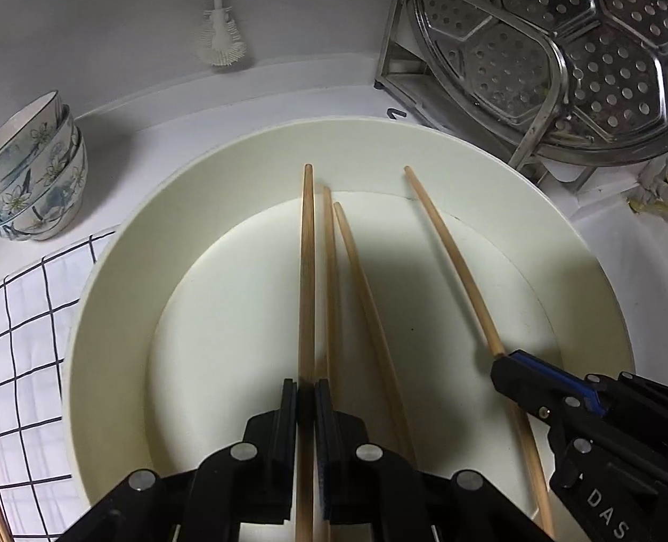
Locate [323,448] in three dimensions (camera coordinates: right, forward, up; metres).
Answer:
(-0.002, 0.079, -0.048)

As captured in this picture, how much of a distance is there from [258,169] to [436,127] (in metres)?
0.216

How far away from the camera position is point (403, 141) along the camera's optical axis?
0.194 meters

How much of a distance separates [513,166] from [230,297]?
0.806 feet

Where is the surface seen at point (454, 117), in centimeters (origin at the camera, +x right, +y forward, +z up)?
(13.7, 32.1, 17.5)

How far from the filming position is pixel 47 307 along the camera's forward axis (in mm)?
167

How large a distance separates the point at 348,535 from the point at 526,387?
0.355 ft

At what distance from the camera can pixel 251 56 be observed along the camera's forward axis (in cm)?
28.2

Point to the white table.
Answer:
[652,248]

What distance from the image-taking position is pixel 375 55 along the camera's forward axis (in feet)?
1.113

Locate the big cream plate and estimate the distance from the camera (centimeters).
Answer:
(119,323), 12.3 centimeters

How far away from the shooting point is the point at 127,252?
0.411 ft

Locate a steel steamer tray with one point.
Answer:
(572, 41)

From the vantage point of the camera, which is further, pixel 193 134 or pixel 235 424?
pixel 193 134

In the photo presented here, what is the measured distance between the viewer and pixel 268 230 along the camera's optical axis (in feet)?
0.646

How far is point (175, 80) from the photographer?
263 millimetres

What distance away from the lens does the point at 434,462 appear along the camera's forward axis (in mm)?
142

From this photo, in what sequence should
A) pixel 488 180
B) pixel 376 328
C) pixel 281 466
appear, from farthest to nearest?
pixel 488 180 > pixel 376 328 > pixel 281 466

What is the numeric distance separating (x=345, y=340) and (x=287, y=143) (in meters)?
0.115

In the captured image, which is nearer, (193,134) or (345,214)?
(345,214)
